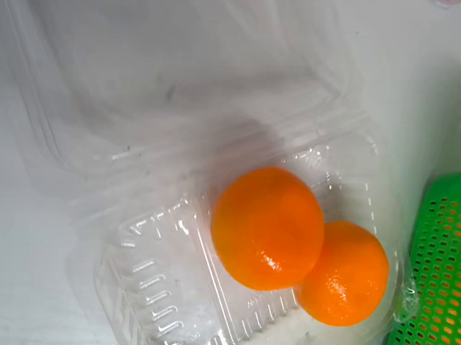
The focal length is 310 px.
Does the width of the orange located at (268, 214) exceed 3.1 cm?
Yes.
